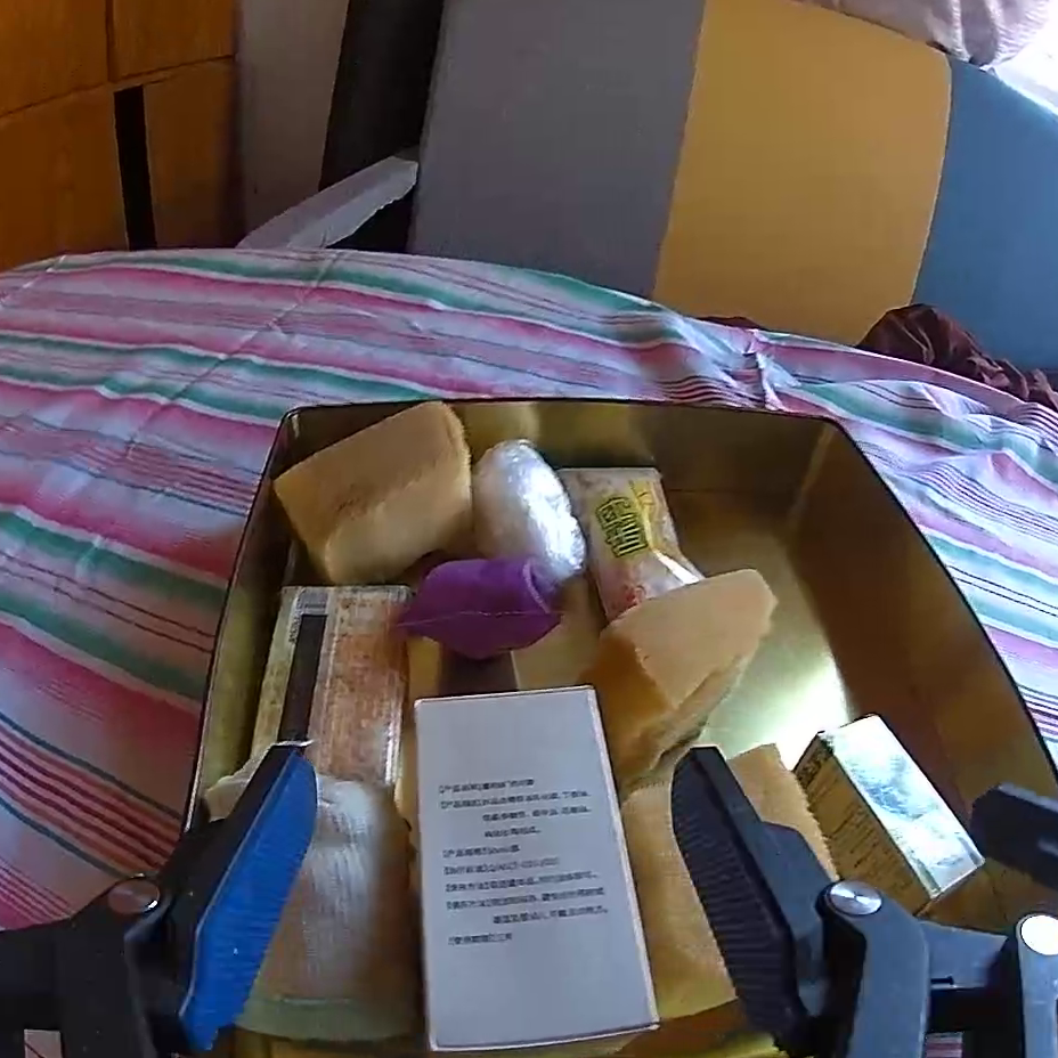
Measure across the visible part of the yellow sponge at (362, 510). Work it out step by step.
Physical span ~ 7.4 cm
Edge pixels: (303, 541), (468, 458)
Span in the image = sqrt((468 - 303)**2 + (541 - 458)**2) = 185 px
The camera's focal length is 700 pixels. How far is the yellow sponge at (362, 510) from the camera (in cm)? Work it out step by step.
Depth = focal length * physical span / span in the image = 700 * 7.4 / 185 = 28.0 cm
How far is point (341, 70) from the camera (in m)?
0.933
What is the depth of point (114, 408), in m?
0.389
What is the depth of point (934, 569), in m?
0.253
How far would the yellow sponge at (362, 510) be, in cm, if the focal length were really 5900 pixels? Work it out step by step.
Depth = focal length * physical span / span in the image = 5900 * 7.4 / 185 = 236.0 cm
